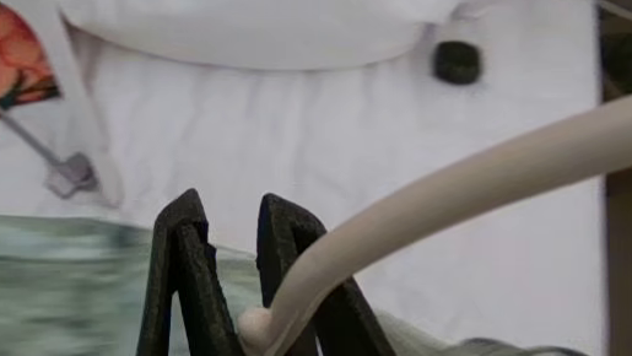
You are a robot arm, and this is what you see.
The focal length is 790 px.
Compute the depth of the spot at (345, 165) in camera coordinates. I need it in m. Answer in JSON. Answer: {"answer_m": 0.892}
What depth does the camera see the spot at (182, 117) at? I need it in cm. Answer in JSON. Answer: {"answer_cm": 89.3}
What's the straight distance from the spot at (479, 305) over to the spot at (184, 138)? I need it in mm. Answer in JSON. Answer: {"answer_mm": 355}
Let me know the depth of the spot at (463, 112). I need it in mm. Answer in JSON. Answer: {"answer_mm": 971}
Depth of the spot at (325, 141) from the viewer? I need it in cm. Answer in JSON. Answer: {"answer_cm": 90.6}
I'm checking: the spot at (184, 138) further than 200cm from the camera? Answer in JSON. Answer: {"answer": false}
